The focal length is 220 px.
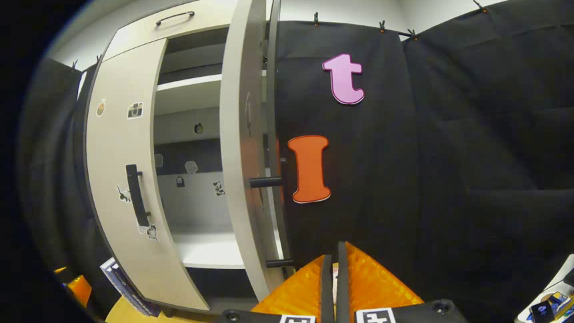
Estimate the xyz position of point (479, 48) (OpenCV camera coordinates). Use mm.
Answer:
(310, -229, 201)

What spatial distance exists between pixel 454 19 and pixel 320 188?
46.9 centimetres

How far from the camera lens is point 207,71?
0.256m

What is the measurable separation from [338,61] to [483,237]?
0.459m

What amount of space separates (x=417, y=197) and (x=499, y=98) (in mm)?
278

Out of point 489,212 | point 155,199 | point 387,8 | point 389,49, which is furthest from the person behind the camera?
point 387,8

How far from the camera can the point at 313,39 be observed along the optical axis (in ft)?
1.144

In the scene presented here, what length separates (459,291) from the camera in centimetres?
25.3

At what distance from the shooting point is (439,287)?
0.998ft

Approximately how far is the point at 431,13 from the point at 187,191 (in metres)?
0.880

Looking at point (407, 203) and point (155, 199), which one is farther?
point (407, 203)

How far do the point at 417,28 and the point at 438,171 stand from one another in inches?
23.68

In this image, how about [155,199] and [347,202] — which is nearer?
[155,199]

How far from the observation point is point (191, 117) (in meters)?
0.261

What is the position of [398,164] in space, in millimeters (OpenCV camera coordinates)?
(214, 6, 372)

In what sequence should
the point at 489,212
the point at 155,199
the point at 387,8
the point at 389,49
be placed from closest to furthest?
1. the point at 155,199
2. the point at 489,212
3. the point at 389,49
4. the point at 387,8

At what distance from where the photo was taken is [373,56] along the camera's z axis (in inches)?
14.24

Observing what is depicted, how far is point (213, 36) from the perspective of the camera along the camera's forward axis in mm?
174

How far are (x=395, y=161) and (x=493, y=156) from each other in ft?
0.624

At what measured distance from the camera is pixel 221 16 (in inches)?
6.05

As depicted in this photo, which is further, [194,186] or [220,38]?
[194,186]

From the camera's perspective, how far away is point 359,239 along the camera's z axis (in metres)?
0.379

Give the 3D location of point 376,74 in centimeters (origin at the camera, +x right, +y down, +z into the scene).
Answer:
(16.7, -19.8, 36.2)
